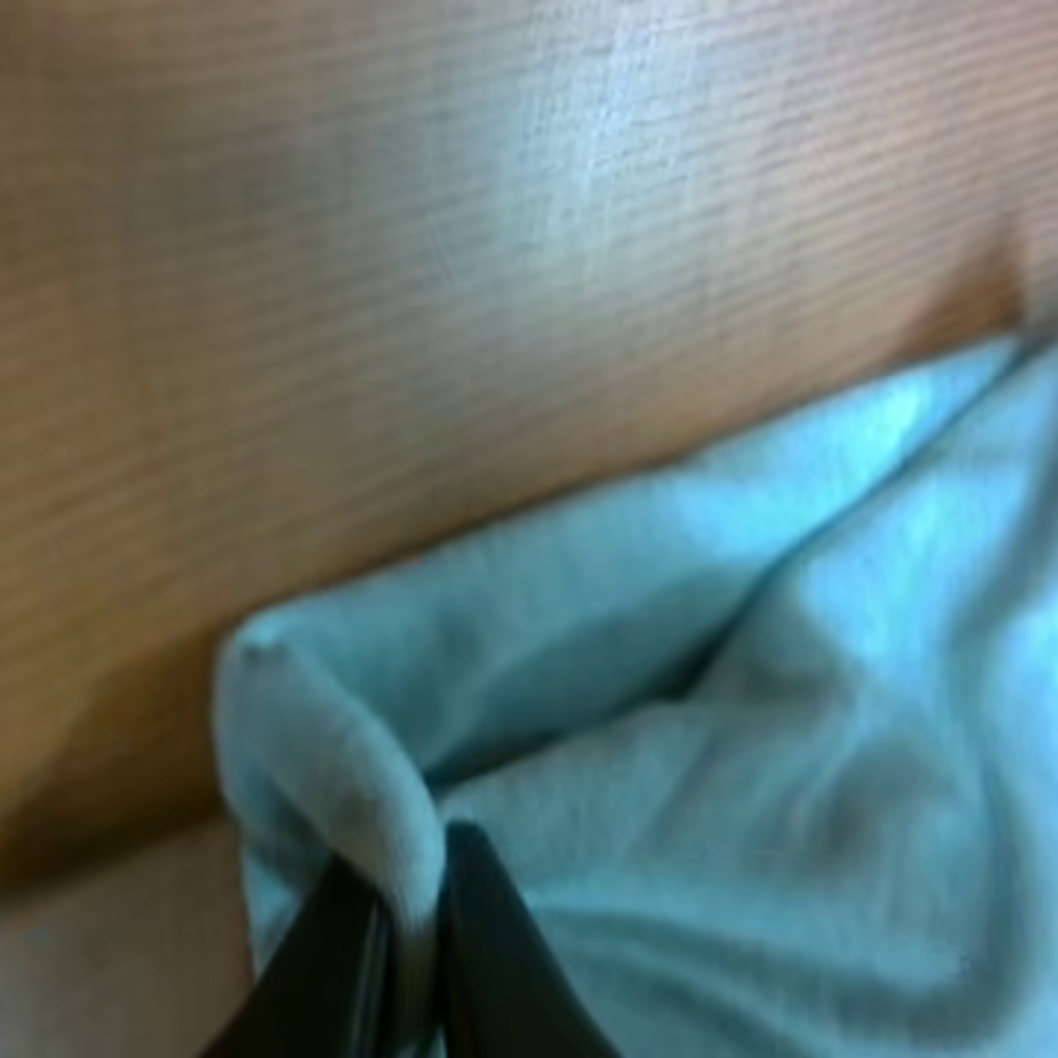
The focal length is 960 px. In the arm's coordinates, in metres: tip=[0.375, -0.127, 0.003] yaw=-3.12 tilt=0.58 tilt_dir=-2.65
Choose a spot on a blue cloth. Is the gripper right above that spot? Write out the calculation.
Blue cloth: at (362, 780)
Spot straight below the gripper: (338, 795)
Offset right in the picture ≈ -0.007 m, after correcting for the viewing angle (in raw pixels, the point is right of the landing spot)
Offset up in the picture ≈ 0.011 m
Picture right, in the arm's axes = (cos(yaw), sin(yaw)) = (cos(-3.12), sin(-3.12)) = (-1.000, -0.022)
Picture up, in the arm's axes = (-sin(yaw), cos(yaw)) = (0.022, -1.000)
Move = offset right × picture right + offset up × picture up = -0.007 × (-1.000, -0.022) + 0.011 × (0.022, -1.000) = (0.007, -0.011) m
Target = tip + move = (0.375, -0.127) + (0.007, -0.011) = (0.382, -0.138) m
Length of the move = √(0.007² + (-0.011)²) = 0.013 m
Lined up (within 0.02 m)? 0.013 < 0.02, so yes
